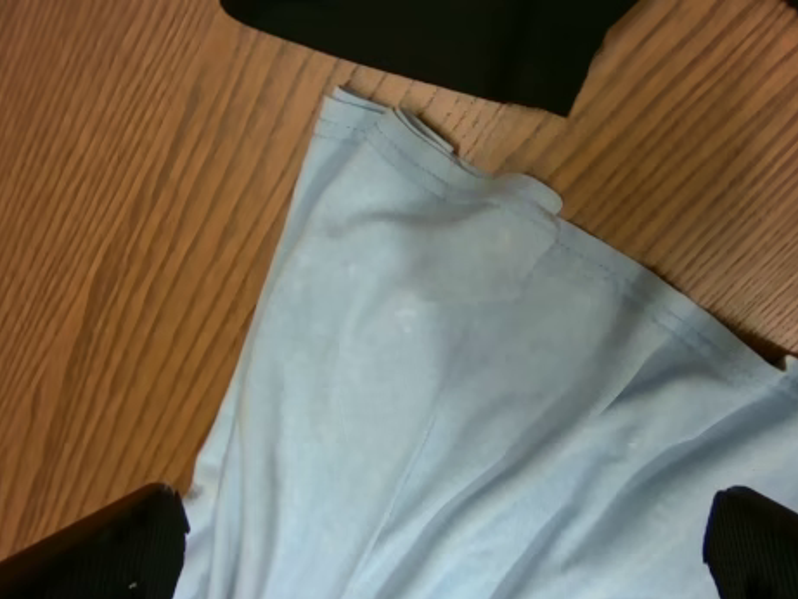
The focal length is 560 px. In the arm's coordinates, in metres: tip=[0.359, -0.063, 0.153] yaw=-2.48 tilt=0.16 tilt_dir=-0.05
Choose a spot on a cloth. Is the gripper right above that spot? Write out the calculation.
Cloth: at (497, 412)
Where the gripper would land: (491, 275)
Offset right in the picture ≈ 0.006 m
Offset up in the picture ≈ -0.068 m
Picture right, in the arm's axes = (cos(yaw), sin(yaw)) = (cos(-2.48), sin(-2.48)) = (-0.789, -0.614)
Picture up, in the arm's axes = (-sin(yaw), cos(yaw)) = (0.614, -0.789)
Move = offset right × picture right + offset up × picture up = 0.006 × (-0.789, -0.614) + (-0.068) × (0.614, -0.789) = (-0.046, 0.050) m
Target = tip + move = (0.359, -0.063) + (-0.046, 0.050) = (0.313, -0.013) m
Distance to move = √((-0.046)² + 0.050²) = 0.068 m
Lined up (within 0.02 m)? 0.068 ≥ 0.02, so no
